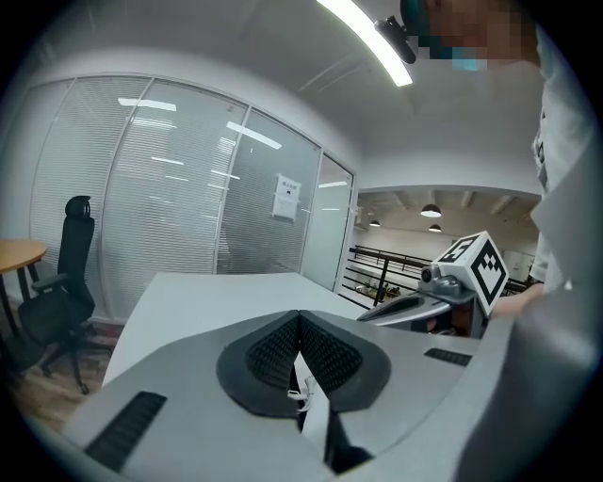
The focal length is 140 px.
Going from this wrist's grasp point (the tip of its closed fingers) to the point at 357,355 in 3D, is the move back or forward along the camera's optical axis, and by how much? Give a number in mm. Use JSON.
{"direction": "back", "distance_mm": 59}

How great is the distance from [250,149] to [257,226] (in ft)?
2.571

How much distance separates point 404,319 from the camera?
0.103m

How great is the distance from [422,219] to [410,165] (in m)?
3.096

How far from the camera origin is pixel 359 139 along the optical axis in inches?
89.95

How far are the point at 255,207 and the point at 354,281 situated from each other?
2.207 meters

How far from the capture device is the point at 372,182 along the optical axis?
223.3cm

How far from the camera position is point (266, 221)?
1448 mm

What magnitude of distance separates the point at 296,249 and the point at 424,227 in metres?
4.598

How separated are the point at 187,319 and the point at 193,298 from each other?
0.460 ft

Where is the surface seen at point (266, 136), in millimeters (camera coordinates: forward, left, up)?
(1288, 344, 1103)

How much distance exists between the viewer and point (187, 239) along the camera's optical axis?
3.331 ft

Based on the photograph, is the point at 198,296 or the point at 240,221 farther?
the point at 240,221

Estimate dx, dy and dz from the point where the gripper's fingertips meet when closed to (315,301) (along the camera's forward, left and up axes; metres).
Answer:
(0.586, -0.077, -0.269)

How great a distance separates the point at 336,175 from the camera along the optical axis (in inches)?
80.96

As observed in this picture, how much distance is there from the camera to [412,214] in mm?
3946

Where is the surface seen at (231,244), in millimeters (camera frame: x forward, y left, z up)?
(1262, 635, -44)

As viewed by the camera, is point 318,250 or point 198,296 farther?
point 318,250

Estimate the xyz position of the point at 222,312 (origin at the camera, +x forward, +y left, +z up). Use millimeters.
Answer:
(458, 282, -271)

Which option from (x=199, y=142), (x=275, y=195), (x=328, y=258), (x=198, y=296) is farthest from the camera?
(x=328, y=258)

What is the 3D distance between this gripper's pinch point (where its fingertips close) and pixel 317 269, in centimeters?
201.0

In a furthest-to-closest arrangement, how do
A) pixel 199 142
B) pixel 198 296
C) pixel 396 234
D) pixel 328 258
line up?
1. pixel 396 234
2. pixel 328 258
3. pixel 199 142
4. pixel 198 296

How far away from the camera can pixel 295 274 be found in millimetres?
1115

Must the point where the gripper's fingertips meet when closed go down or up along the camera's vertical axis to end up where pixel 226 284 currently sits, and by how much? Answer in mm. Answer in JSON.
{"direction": "down", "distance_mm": 185}

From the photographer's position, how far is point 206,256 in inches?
44.48

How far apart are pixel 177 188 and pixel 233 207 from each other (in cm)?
50.9

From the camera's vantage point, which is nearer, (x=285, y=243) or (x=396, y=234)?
(x=285, y=243)
